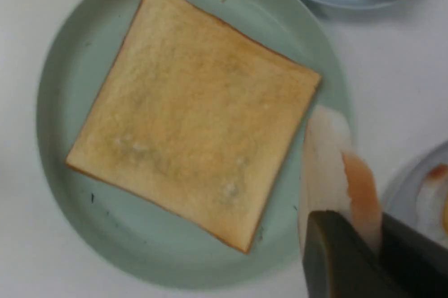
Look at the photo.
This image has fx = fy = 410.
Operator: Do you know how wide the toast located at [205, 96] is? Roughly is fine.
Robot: The toast located at [205, 96]: about 11 centimeters.
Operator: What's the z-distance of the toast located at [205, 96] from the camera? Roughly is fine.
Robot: Close to 23 centimeters.
